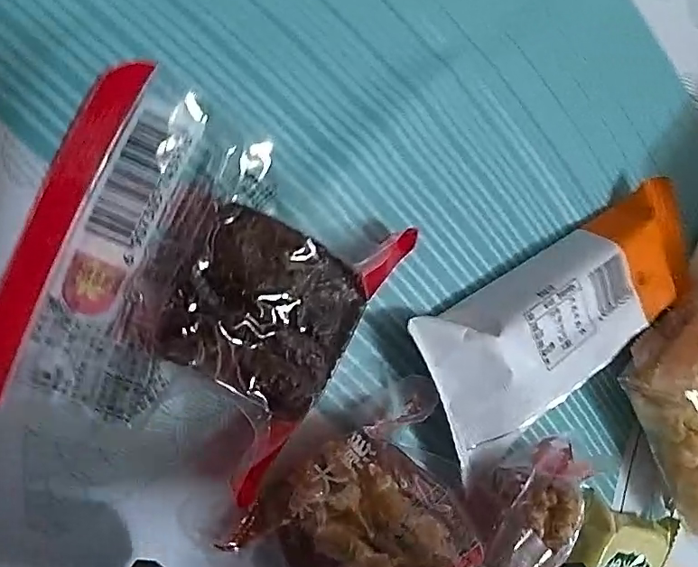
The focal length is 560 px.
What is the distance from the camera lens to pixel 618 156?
0.632 feet

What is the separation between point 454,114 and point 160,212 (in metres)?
0.089

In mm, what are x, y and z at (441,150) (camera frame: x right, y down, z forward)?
(26, -39, 157)

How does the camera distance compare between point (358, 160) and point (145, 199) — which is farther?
point (358, 160)

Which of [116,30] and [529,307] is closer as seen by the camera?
[116,30]

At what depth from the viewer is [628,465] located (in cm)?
19.1

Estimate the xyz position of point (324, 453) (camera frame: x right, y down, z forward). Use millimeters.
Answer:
(-6, 38, 121)

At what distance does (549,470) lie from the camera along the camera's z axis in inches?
5.41

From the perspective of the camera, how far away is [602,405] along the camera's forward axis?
183 millimetres

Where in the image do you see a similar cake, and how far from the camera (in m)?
(375, 543), 0.113 m

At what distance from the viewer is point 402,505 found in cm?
11.6

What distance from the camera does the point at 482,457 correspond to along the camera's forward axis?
0.468 feet

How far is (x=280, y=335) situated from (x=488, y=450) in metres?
0.068

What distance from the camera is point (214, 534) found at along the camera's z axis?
0.408ft

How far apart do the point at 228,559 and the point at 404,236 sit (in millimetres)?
92

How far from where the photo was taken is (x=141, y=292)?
120 mm

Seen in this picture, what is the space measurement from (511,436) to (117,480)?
104 mm

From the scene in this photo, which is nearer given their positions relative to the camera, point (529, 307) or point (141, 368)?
point (141, 368)
